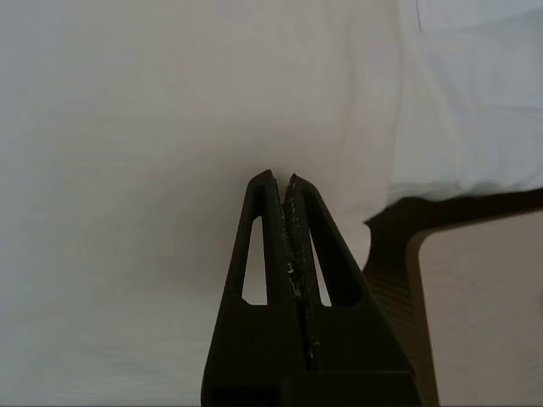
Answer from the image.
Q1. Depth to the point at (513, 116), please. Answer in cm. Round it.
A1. 27 cm

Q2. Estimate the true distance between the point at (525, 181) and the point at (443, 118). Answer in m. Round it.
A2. 0.11 m

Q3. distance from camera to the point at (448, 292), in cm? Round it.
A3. 33 cm

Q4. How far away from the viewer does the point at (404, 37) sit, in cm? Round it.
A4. 24 cm

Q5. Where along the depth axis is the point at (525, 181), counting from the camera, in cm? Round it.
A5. 31 cm

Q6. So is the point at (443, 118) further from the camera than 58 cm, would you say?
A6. No

